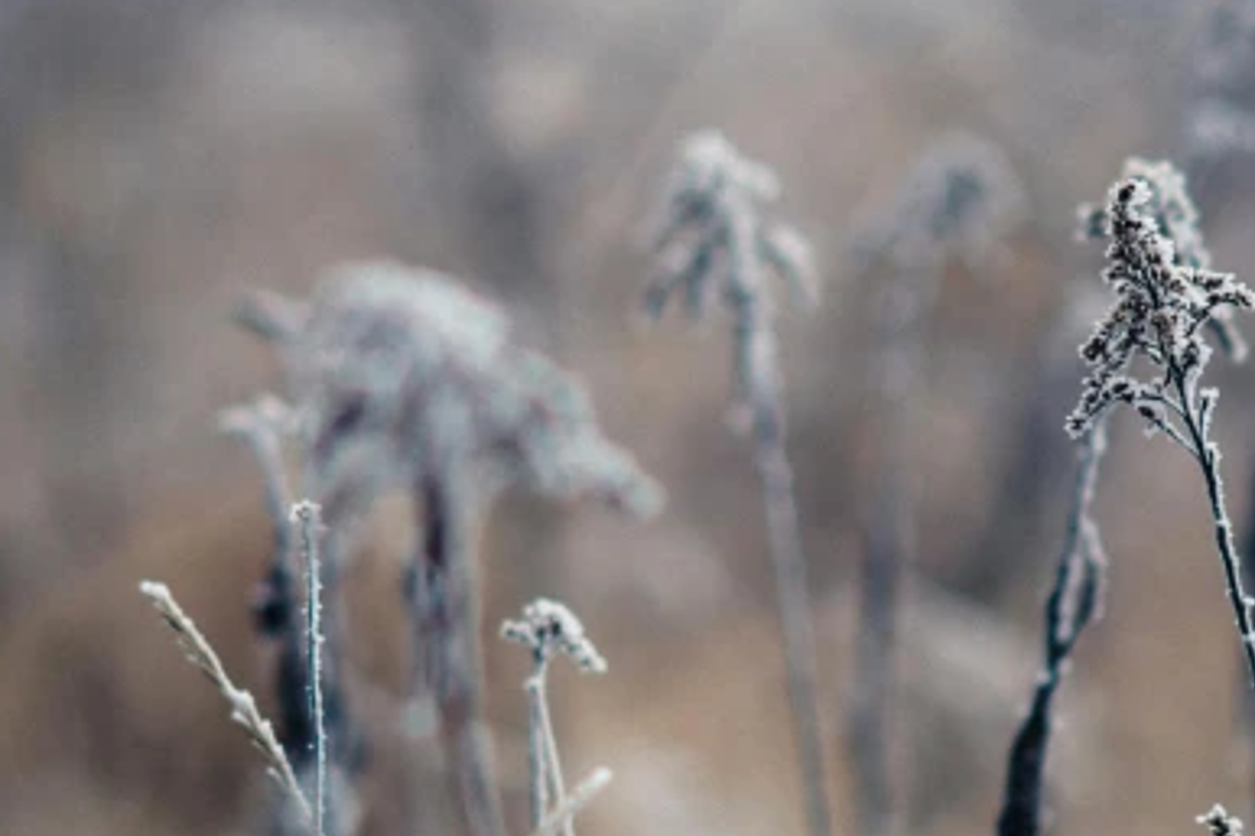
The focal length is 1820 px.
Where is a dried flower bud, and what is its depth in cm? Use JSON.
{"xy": [434, 398], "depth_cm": 67.1}
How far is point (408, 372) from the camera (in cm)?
66.8
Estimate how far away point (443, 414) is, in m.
0.67
